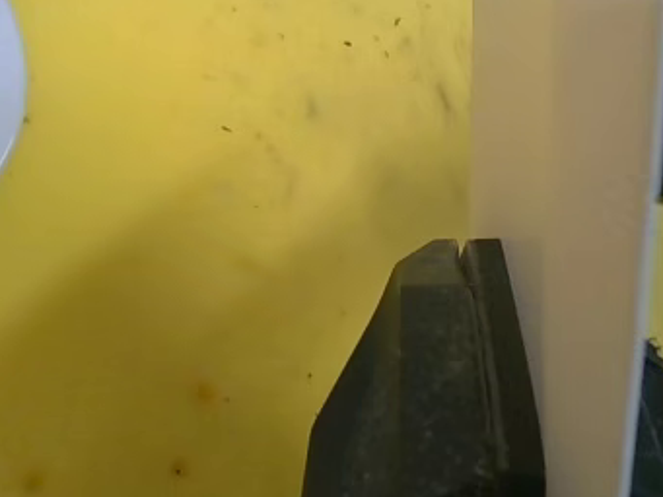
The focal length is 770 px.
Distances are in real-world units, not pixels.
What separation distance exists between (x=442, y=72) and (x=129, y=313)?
0.17 metres

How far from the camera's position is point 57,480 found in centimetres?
12.3

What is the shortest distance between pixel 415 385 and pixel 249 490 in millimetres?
85

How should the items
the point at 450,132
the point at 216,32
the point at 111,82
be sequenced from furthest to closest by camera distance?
the point at 450,132 > the point at 216,32 > the point at 111,82

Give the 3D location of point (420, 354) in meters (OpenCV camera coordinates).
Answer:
(0.008, 0.009, 0.067)

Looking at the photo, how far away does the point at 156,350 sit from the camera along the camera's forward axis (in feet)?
0.48

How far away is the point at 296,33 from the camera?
23.2 centimetres

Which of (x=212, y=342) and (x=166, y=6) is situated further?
(x=166, y=6)

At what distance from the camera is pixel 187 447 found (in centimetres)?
13.9

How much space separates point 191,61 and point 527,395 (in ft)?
0.51

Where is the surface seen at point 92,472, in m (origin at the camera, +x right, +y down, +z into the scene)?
(-0.037, 0.035, 0.127)

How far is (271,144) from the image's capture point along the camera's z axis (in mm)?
198

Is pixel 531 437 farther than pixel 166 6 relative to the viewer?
No

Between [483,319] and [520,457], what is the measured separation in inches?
0.57

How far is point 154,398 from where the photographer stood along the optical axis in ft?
0.46

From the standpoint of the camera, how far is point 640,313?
0.163 feet

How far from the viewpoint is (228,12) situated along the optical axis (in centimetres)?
21.8

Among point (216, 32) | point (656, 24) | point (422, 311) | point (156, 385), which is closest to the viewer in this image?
point (656, 24)

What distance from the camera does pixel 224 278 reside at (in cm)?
16.5

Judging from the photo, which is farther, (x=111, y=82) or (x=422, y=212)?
(x=422, y=212)

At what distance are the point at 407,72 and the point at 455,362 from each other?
0.679ft

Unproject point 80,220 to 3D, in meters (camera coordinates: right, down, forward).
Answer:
(-0.047, -0.006, 0.152)
